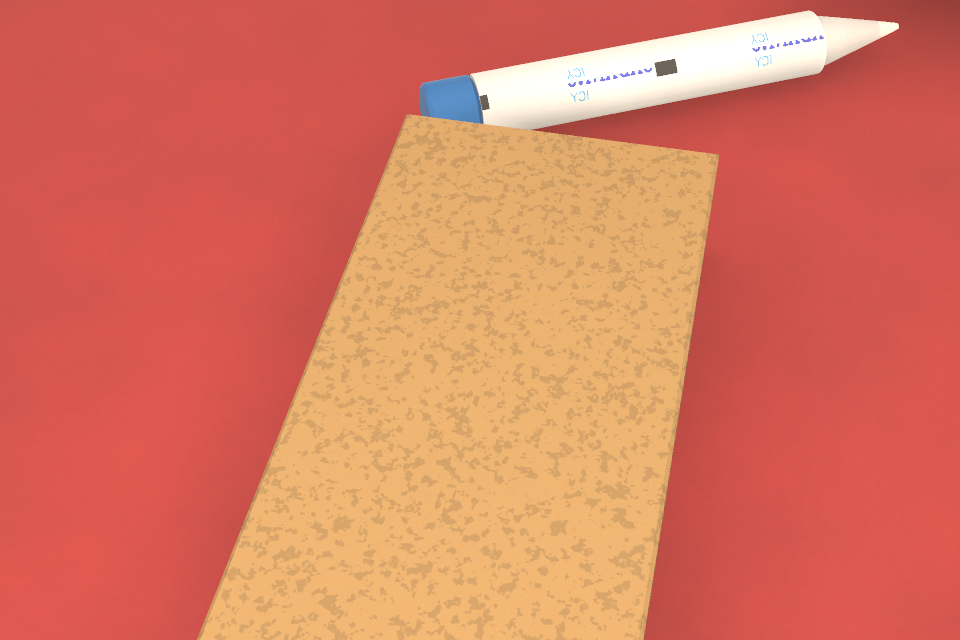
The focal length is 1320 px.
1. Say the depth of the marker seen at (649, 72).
34.5 cm
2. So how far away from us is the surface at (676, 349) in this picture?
26.1 cm
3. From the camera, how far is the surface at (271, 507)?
23.9 cm
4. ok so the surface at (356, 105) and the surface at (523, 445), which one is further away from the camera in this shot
the surface at (356, 105)
